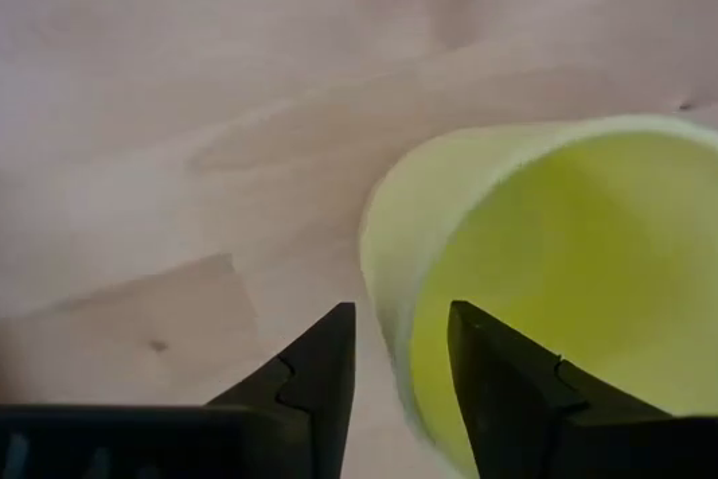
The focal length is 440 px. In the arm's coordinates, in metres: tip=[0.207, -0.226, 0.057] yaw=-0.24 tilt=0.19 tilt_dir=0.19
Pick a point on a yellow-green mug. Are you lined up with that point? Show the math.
Yellow-green mug: at (593, 225)
Where the gripper would land: (357, 257)
Gap right in the image: about 0.081 m
Gap up in the image: about 0.013 m
Image right, in the arm's axes = (cos(yaw), sin(yaw)) = (cos(-0.24), sin(-0.24)) = (0.971, -0.238)
Image up, in the arm's axes = (-sin(yaw), cos(yaw)) = (0.238, 0.971)
Move = gap right * image right + gap up * image up = 0.081 * (0.971, -0.238) + 0.013 * (0.238, 0.971) = (0.082, -0.007) m
New position = tip + move = (0.207, -0.226) + (0.082, -0.007) = (0.289, -0.233) m
Length of the move = sqrt(0.082^2 + (-0.007)^2) = 0.082 m
Lined up (within 0.02 m)? 0.082 >= 0.02, so no
